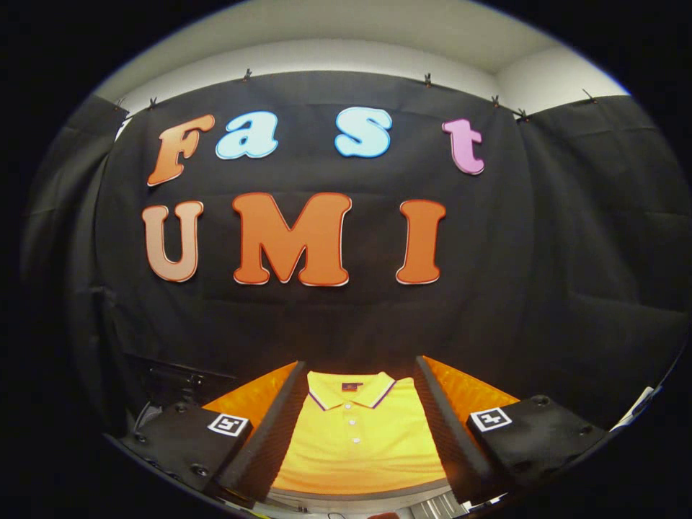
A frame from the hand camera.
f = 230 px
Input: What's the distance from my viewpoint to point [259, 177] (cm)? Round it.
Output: I'd estimate 70 cm.
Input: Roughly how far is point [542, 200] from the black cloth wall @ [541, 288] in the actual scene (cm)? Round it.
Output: Close to 46 cm.
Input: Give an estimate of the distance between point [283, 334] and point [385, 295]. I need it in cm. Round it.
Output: It comes to 39 cm.
